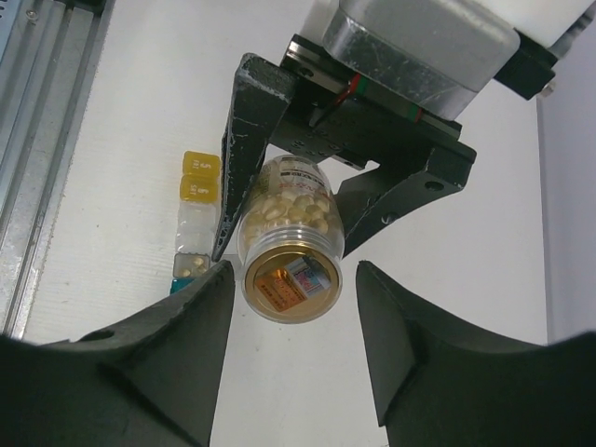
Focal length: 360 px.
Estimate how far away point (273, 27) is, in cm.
50.5
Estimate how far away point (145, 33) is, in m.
0.44
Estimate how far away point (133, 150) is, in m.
0.41
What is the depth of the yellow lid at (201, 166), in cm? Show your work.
Physical size ~ 2.6 cm
Endpoints: (199, 176), (204, 154)
Size in the image = sqrt((204 - 199)**2 + (176 - 154)**2) = 23 px
Distance from the camera = focal length * physical size / size in the image = 360 * 2.6 / 23 = 40.7 cm
